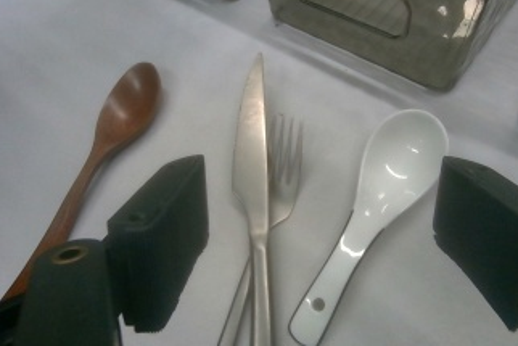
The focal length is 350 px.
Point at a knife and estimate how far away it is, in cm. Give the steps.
Position in the image: (250, 158)
Edges: (240, 200), (268, 199)
Span in the image = √((268 − 240)² + (200 − 199)²) = 28 px
Physical span ≈ 1.5 cm
Distance = focal length × physical span / span in the image = 350 × 1.5 / 28 = 18.8 cm
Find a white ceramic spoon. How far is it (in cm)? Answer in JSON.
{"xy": [406, 148], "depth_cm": 20.4}
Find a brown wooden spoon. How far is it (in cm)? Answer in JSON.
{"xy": [132, 102], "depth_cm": 23.9}
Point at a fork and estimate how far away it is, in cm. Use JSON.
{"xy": [285, 145], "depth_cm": 22.3}
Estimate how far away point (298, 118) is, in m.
0.23
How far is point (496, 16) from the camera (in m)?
0.21
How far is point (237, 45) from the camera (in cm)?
27.3
